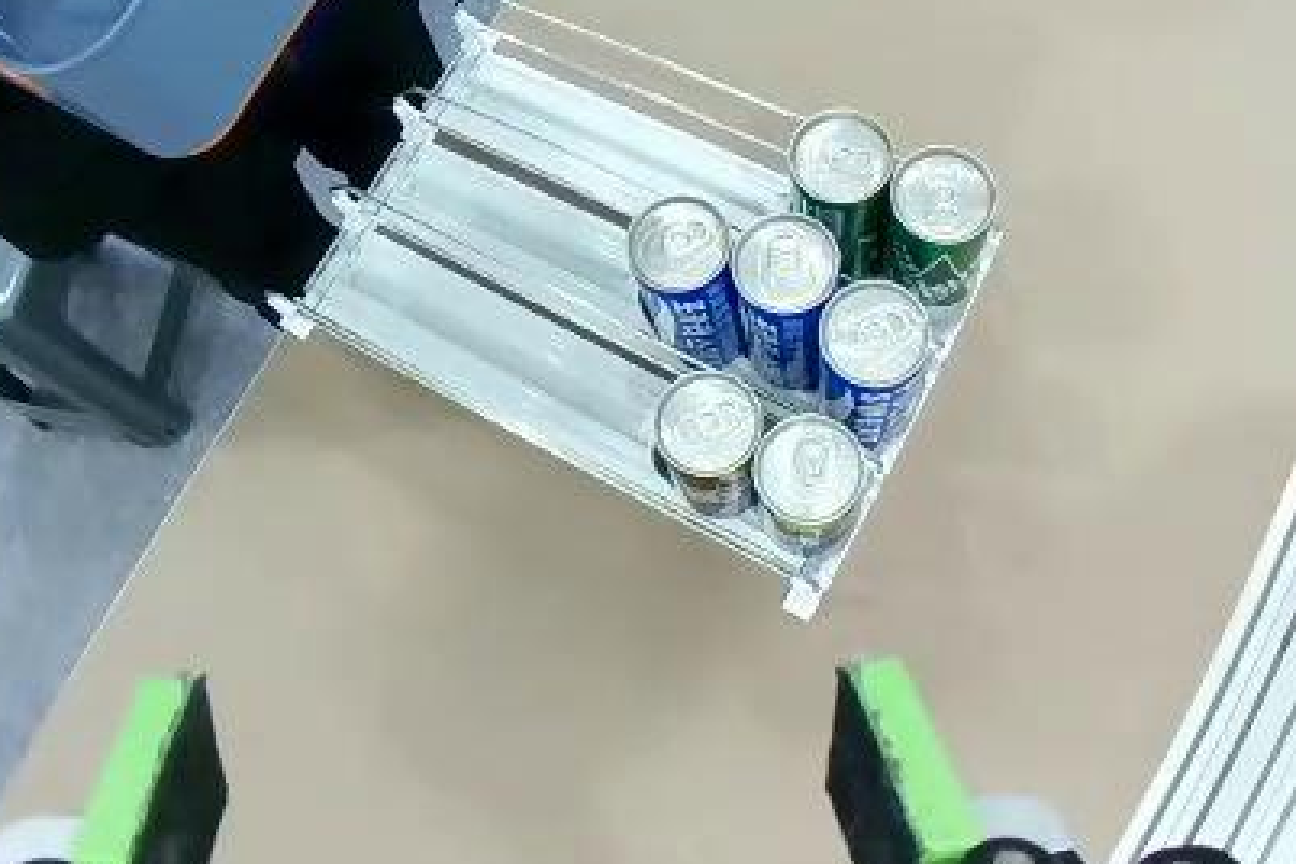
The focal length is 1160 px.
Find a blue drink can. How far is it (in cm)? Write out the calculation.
Location: (785, 262)
Endpoints: (740, 294), (823, 307)
Size in the image = √((823 − 740)² + (307 − 294)²) = 84 px
Actual size ≈ 3.9 cm
Distance = focal length × actual size ÷ size in the image = 1160 × 3.9 ÷ 84 = 53.9 cm
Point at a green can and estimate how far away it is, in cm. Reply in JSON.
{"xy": [942, 198], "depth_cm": 52.7}
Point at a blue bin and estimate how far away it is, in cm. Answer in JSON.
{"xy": [159, 53], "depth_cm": 45.0}
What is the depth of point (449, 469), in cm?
69.1
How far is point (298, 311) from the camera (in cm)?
74.1
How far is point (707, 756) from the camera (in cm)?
60.3
